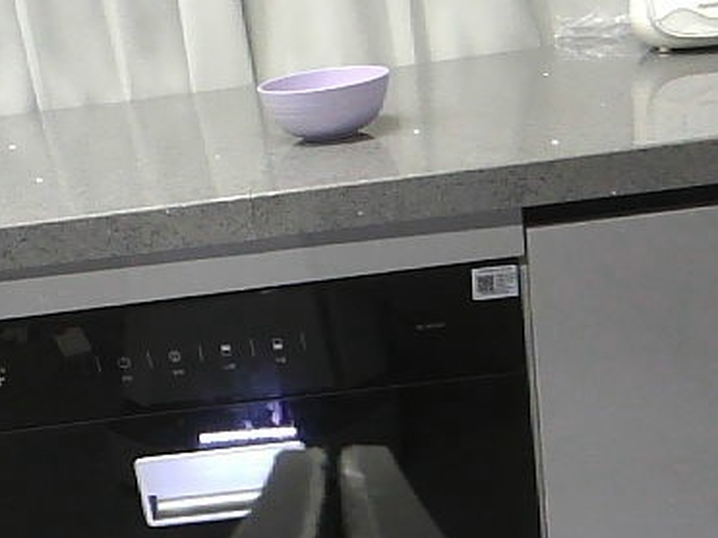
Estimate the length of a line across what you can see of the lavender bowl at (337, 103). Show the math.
Actual size ≈ 11.2 cm
Endpoints: (267, 110), (381, 99)
Size in pixels = √((381 − 267)² + (110 − 99)²) = 115 px
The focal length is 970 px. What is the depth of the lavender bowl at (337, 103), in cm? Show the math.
Depth = focal length × actual size ÷ size in pixels = 970 × 11.2 ÷ 115 = 94.5 cm
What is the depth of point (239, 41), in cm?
139.3
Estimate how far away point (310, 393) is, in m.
0.891
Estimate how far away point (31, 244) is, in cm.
82.5
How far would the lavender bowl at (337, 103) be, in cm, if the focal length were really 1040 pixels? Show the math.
Depth = focal length × actual size ÷ size in pixels = 1040 × 11.2 ÷ 115 = 101.3 cm
